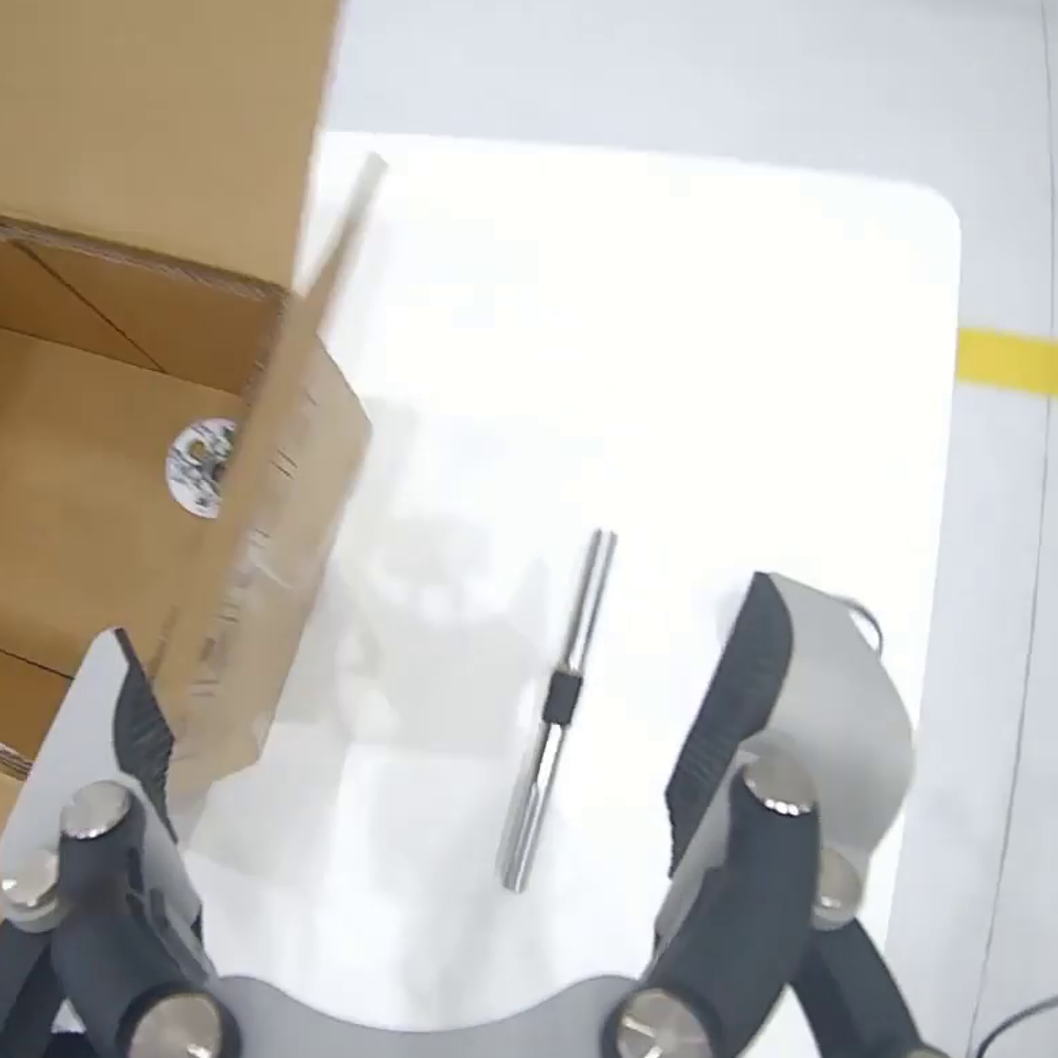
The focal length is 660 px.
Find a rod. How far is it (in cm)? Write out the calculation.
Position in the image: (556, 733)
Edge pixels: (506, 888), (608, 532)
Span in pixels = √((608 − 506)² + (888 − 532)²) = 370 px
Actual span ≈ 22.4 cm
Depth = focal length × actual span / span in pixels = 660 × 22.4 / 370 = 40.0 cm
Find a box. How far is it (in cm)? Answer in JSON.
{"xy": [53, 83], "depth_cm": 26.8}
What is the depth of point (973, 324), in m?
1.031
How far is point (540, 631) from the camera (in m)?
0.417
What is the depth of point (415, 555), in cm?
42.9
